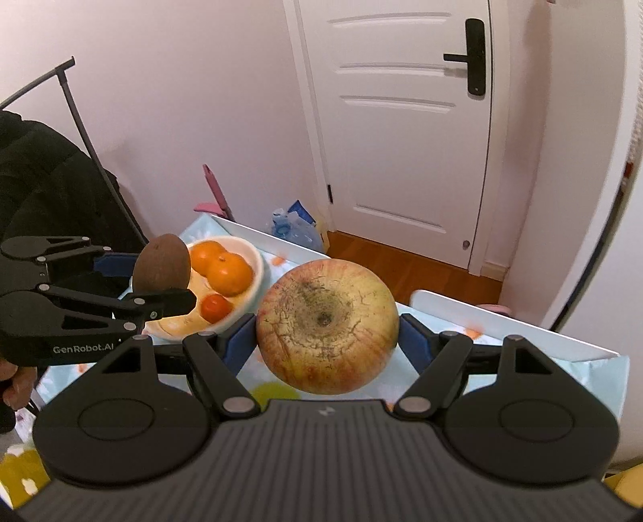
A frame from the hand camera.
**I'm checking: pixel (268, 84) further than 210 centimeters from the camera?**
no

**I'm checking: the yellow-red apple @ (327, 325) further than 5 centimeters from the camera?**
yes

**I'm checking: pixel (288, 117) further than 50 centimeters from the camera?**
yes

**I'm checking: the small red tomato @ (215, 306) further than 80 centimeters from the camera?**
no

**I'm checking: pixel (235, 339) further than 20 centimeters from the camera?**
no

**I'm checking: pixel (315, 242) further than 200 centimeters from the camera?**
no

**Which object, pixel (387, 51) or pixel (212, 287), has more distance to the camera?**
That would be pixel (387, 51).

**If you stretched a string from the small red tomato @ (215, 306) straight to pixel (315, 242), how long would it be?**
Just about 75.3 centimeters.

